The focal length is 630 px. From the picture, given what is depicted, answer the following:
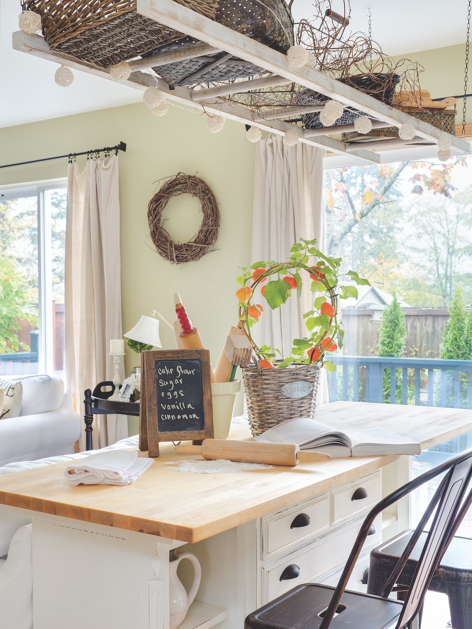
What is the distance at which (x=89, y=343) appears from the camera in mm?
4719

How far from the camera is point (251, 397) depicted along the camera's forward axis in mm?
1843

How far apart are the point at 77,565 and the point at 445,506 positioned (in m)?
0.76

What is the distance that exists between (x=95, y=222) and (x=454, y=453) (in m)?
2.95

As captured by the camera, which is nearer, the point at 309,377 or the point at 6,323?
the point at 309,377

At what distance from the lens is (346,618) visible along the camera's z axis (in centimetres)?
130

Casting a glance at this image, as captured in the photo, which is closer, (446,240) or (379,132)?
(379,132)

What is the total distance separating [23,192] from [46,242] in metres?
0.51

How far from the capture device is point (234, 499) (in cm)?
124

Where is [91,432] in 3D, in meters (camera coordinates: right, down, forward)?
(-1.00, 0.82, 4.38)

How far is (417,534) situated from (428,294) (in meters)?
2.48

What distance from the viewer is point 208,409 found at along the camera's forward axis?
169 cm

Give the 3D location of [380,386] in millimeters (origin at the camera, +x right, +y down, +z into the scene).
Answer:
(876, 438, 3820)

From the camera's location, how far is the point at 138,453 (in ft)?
5.62

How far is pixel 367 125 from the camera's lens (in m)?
1.73

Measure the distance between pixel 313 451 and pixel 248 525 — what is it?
30 centimetres

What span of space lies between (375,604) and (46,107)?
14.7 feet

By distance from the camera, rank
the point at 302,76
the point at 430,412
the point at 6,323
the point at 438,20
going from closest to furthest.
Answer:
the point at 302,76 < the point at 430,412 < the point at 438,20 < the point at 6,323

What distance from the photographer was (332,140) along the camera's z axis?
2.07 metres

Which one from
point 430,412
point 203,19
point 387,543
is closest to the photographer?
point 203,19

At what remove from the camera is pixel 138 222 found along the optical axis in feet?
15.4

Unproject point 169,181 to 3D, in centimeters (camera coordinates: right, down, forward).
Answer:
(-48, -95, 450)

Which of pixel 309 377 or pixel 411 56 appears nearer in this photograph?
pixel 309 377
